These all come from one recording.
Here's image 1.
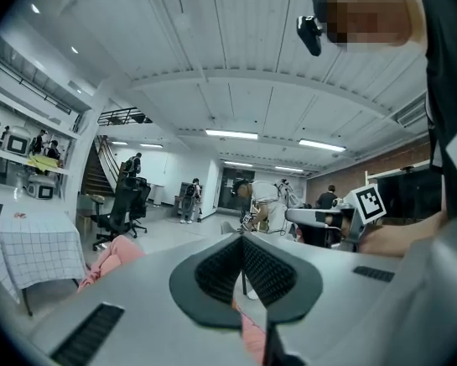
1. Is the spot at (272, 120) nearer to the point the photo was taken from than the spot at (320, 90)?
No.
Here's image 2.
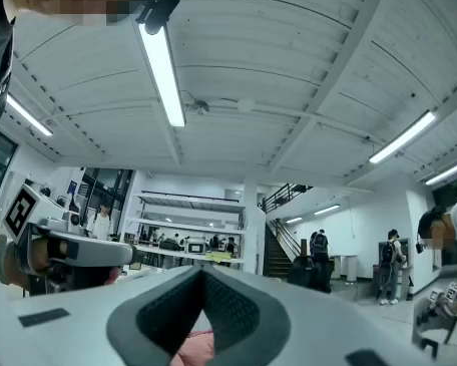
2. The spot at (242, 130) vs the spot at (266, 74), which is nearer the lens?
The spot at (266, 74).
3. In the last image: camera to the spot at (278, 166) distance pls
2.86 metres.
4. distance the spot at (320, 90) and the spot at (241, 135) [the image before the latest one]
1.70 metres.
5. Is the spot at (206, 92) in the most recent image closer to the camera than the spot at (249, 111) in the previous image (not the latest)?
Yes.
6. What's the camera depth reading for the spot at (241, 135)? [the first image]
2.58 metres.
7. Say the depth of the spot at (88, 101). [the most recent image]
1.52 metres.
